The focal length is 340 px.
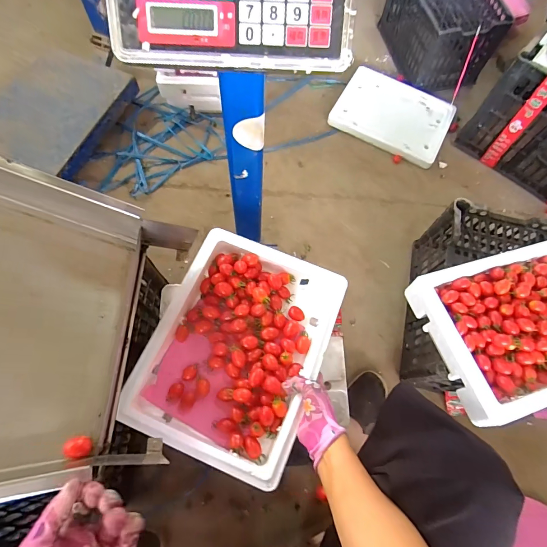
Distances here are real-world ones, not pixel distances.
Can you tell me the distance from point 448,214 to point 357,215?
0.838 ft

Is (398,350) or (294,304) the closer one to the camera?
(294,304)

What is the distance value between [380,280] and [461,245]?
0.22 metres

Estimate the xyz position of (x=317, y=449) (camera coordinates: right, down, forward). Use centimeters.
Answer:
(6.0, 24.2, 46.8)

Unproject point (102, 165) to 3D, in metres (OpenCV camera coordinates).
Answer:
(-0.495, -0.312, 0.988)

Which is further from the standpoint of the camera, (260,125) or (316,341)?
(316,341)

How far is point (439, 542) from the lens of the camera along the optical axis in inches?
13.94

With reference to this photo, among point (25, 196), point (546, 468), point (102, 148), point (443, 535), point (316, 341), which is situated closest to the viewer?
point (443, 535)

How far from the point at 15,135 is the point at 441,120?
122.1cm

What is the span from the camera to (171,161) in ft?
3.28

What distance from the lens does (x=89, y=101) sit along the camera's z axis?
93.2 centimetres

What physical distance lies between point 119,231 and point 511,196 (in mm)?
1072

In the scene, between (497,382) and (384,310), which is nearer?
(497,382)

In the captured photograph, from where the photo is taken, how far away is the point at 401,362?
2.735ft

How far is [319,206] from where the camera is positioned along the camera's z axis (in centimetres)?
97.2

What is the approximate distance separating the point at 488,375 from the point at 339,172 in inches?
26.49

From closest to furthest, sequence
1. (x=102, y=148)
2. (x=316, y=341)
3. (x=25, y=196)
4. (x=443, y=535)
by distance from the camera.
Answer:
(x=443, y=535)
(x=25, y=196)
(x=316, y=341)
(x=102, y=148)

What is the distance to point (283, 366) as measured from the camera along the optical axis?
55.6 centimetres

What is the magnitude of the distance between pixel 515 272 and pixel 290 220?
1.729 feet

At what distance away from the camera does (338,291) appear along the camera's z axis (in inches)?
23.28

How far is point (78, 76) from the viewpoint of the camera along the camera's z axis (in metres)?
0.98

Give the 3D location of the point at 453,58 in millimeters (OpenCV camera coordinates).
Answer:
(554, -659, 1048)

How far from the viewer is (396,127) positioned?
1075 mm
